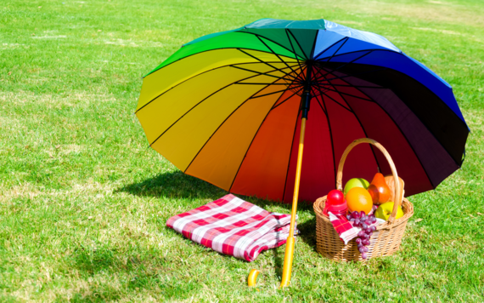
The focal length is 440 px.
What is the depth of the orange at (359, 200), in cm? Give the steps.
Opposite edges: (358, 186), (358, 212)
Actual size ≈ 17.1 cm
Size in pixels = 212 - 186 = 26 px
Distance = focal length × actual size / size in pixels = 440 × 17.1 / 26 = 289.4 cm
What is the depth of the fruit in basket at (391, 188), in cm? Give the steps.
Opposite edges: (385, 176), (401, 205)
Actual size ≈ 23.7 cm
Size in pixels = √((401 - 385)² + (205 - 176)²) = 33 px
Distance = focal length × actual size / size in pixels = 440 × 23.7 / 33 = 316.0 cm
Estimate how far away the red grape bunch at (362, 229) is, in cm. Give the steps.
Opposite edges: (354, 211), (365, 258)
Actual size ≈ 31.9 cm
Size in pixels = √((365 - 354)² + (258 - 211)²) = 48 px
Distance = focal length × actual size / size in pixels = 440 × 31.9 / 48 = 292.4 cm
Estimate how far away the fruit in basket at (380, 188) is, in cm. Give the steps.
Opposite edges: (375, 173), (387, 201)
Actual size ≈ 21.6 cm
Size in pixels = √((387 - 375)² + (201 - 173)²) = 30 px
Distance = focal length × actual size / size in pixels = 440 × 21.6 / 30 = 316.8 cm
